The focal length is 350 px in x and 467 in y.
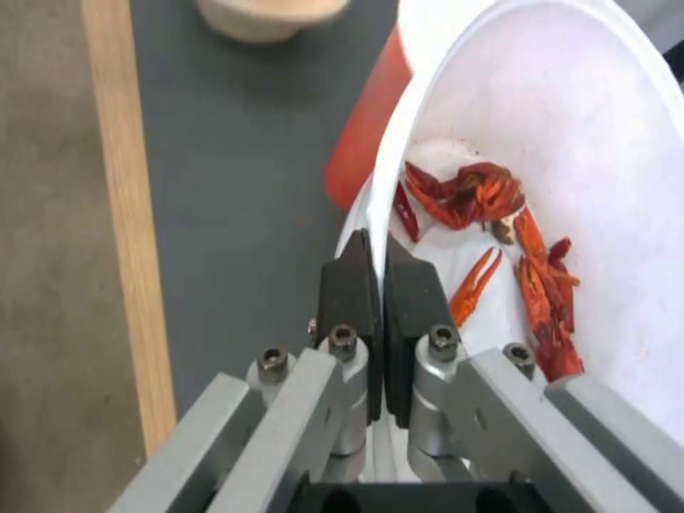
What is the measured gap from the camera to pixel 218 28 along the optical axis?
0.36m

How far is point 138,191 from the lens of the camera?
302mm

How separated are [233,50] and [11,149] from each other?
3.141 feet

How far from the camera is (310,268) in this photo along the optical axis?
357 millimetres

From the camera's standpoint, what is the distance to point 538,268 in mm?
209

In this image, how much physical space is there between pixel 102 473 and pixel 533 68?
3.647 feet

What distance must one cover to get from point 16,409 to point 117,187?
86.7 cm

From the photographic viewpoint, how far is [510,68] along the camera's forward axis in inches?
6.76

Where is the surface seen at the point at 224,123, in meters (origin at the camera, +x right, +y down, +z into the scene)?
(-0.121, -0.101, 0.351)

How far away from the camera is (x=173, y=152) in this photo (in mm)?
322

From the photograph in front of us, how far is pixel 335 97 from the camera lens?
42.1 centimetres

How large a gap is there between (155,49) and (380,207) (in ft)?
1.07

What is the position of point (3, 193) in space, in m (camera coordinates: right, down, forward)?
(-0.896, -0.122, 0.901)

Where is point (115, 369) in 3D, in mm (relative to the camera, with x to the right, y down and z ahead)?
(-619, 233, 929)

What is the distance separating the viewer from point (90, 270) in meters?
0.95

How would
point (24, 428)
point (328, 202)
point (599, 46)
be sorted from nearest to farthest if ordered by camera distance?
point (599, 46)
point (328, 202)
point (24, 428)

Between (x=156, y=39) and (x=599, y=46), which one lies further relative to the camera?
(x=156, y=39)

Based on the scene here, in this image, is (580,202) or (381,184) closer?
(381,184)

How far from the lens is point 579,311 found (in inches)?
8.36

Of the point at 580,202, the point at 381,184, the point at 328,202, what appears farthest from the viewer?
the point at 328,202

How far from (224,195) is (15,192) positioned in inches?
37.79

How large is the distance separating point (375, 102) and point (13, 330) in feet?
3.46

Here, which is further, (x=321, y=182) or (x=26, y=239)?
(x=26, y=239)
